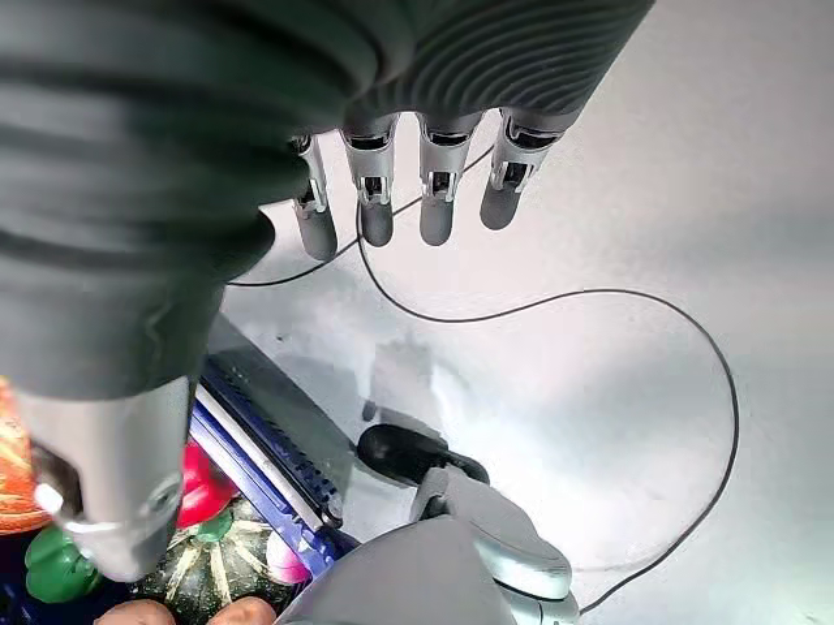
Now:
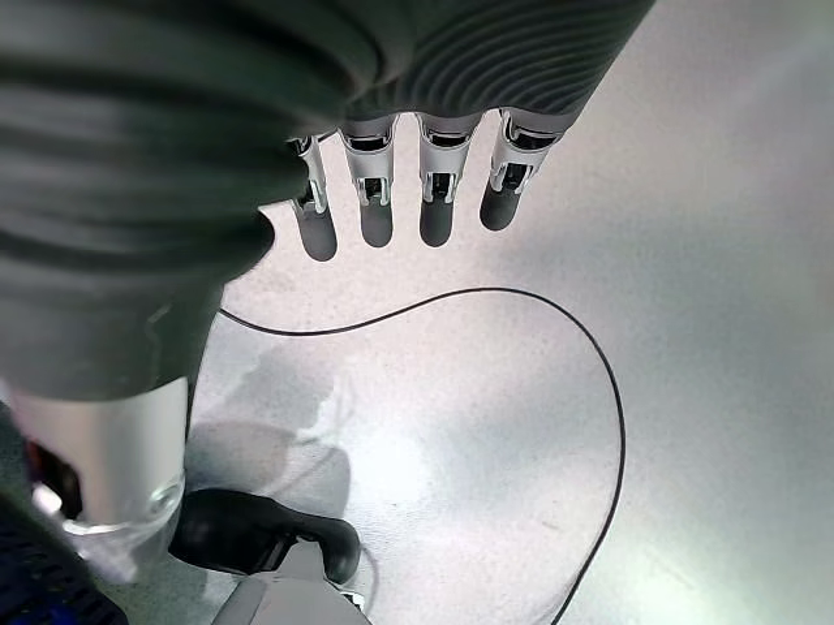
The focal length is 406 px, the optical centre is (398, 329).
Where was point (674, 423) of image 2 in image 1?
out of view
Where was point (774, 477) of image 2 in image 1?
out of view
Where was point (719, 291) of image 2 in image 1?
out of view
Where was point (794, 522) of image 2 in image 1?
out of view
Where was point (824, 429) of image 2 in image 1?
out of view
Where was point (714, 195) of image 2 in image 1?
out of view
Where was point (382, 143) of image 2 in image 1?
on the gripper
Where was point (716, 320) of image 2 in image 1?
out of view
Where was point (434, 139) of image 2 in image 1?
on the gripper
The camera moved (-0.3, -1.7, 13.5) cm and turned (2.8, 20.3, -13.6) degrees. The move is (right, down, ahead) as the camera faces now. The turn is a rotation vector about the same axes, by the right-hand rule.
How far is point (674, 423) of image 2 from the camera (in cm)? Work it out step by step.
Match in image 1: out of view, so can't triangulate
Depth ≈ 56.9 cm
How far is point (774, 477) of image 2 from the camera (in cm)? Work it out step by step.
Match in image 1: out of view, so can't triangulate
Depth ≈ 58.7 cm
